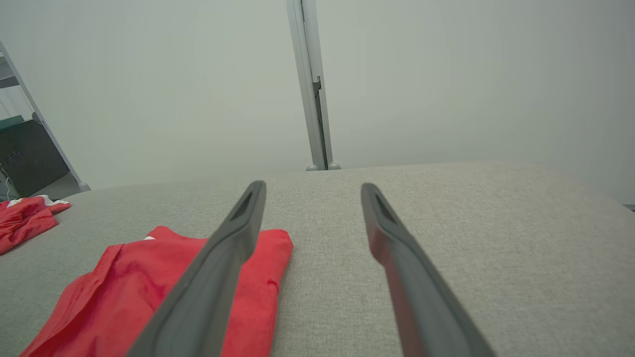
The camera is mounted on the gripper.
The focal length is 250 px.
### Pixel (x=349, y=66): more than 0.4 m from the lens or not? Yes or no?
Yes

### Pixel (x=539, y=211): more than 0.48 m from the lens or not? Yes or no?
No

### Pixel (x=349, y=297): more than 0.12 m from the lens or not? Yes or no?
Yes

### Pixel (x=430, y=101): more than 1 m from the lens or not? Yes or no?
No

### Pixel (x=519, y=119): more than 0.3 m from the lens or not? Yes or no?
Yes

